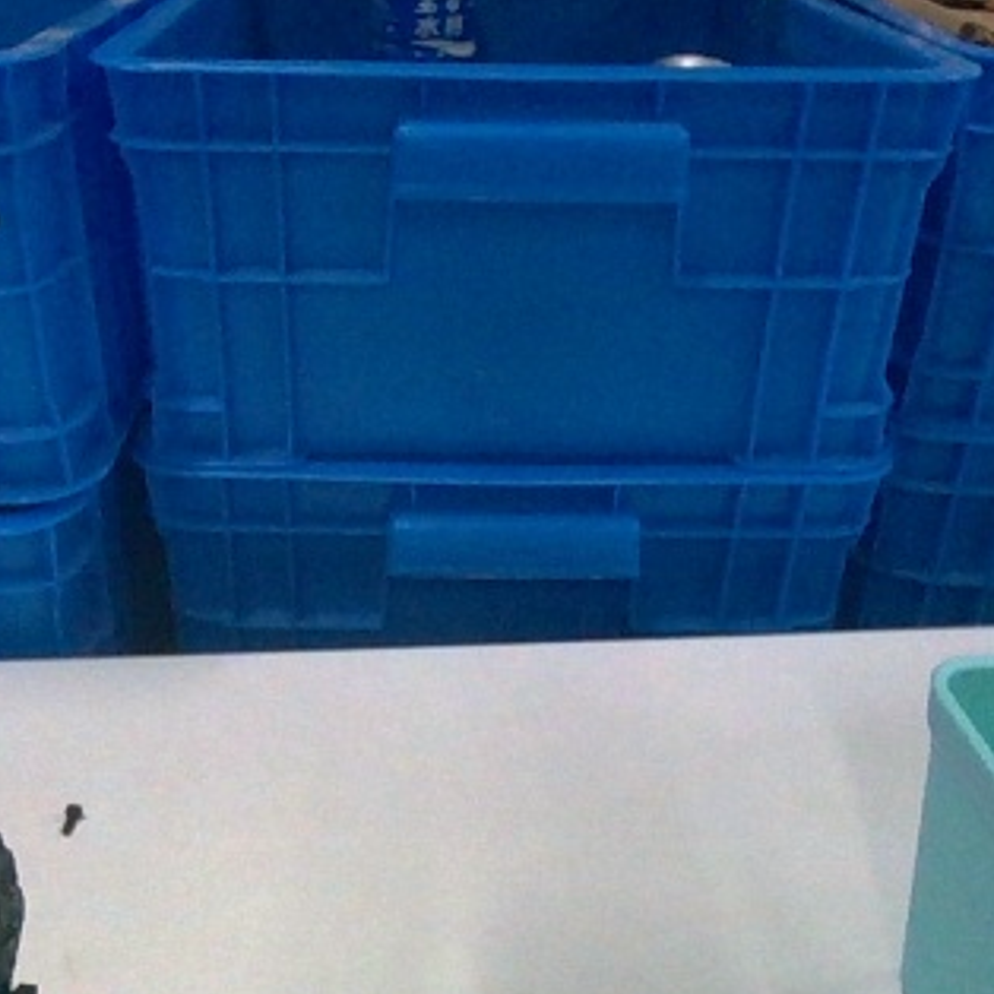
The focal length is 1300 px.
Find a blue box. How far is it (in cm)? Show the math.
Location: (308, 558)
Edge pixels: (168, 553), (846, 556)
Size in pixels = √((846 − 168)² + (556 − 553)²) = 678 px
Real size ≈ 29.2 cm
Distance = focal length × real size / size in pixels = 1300 × 29.2 / 678 = 56.0 cm
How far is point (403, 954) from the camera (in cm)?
38.1
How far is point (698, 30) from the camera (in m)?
0.82
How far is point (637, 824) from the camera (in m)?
0.43
